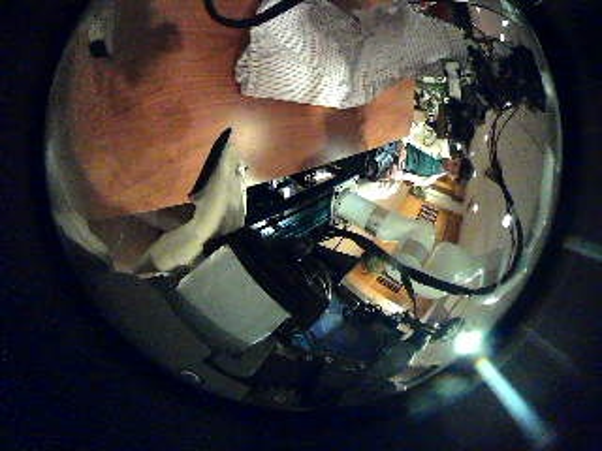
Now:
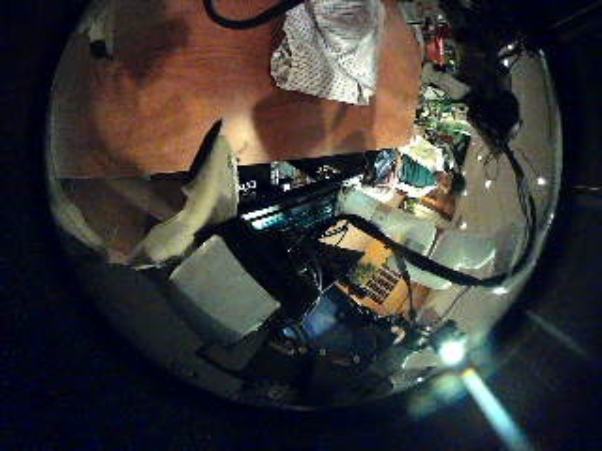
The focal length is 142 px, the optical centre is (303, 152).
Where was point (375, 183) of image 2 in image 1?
[377, 177]
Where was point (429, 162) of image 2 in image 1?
[435, 150]
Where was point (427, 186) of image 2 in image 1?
[434, 175]
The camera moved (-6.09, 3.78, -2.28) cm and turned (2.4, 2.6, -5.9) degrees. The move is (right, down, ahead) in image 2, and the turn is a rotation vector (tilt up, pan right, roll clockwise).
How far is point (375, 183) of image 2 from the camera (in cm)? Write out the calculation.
Match in image 1: (377, 177)
Lens distortion: too large to triangulate
Depth by eye ≈ 86.1 cm
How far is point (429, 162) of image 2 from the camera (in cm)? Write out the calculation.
Match in image 1: (435, 150)
Lens distortion: too large to triangulate
Depth by eye ≈ 91.7 cm
